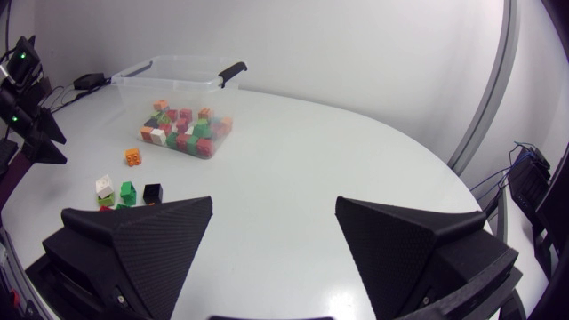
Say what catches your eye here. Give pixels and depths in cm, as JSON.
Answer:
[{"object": "container", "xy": [169, 61], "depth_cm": 45.3}, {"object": "lone orange brick", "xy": [133, 156], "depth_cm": 35.4}]

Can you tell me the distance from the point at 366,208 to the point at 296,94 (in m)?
0.696

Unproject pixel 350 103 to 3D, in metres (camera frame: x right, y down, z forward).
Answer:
(0.276, -0.172, 0.704)

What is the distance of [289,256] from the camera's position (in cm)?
27.1

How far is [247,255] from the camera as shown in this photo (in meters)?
0.265

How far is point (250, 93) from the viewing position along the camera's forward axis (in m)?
0.715

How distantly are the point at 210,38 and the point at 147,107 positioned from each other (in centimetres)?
44.1

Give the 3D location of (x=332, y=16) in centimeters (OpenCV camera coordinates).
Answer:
(18.2, -43.0, 53.2)

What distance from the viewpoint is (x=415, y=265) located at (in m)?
0.041

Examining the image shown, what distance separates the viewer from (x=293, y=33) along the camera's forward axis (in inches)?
23.41

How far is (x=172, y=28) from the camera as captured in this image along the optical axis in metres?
0.633

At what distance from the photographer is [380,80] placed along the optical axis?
2.051 feet

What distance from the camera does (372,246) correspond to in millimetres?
66

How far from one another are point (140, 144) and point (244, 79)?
1.481ft

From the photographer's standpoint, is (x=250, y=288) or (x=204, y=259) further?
(x=204, y=259)

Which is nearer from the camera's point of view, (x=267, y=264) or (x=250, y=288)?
(x=250, y=288)

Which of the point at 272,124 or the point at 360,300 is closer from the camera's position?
the point at 360,300

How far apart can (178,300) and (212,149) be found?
29.7 cm
